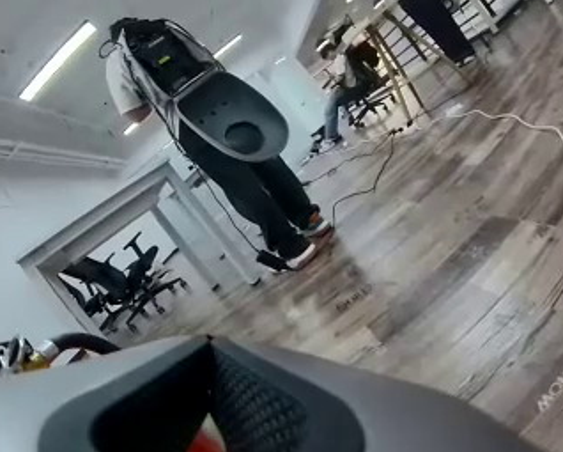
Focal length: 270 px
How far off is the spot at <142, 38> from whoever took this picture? roughly 0.841 m
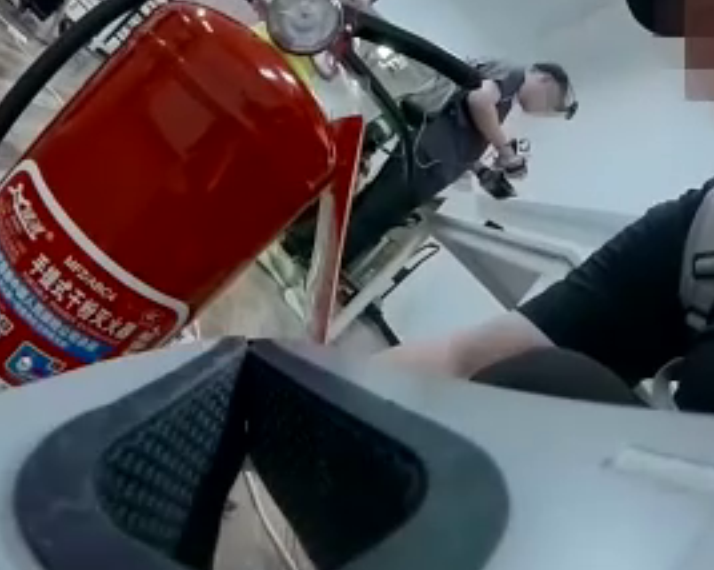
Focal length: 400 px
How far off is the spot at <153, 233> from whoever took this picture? roughly 0.144 m
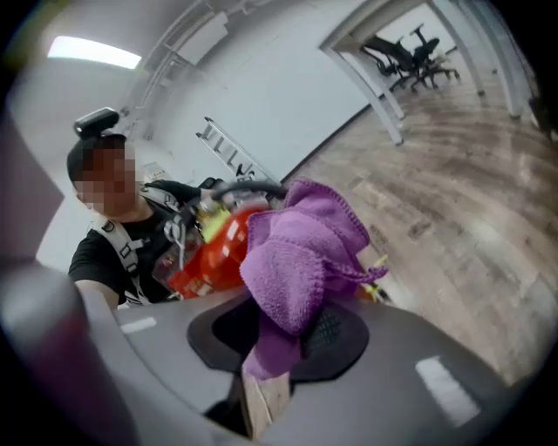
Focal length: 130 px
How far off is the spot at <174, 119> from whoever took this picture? roughly 1.843 m
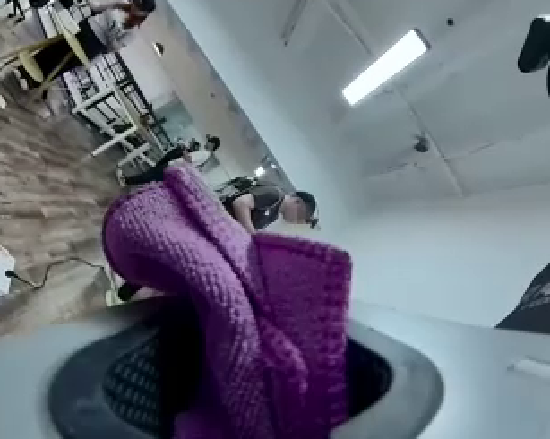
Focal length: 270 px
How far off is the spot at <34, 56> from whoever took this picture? roughly 1.545 m
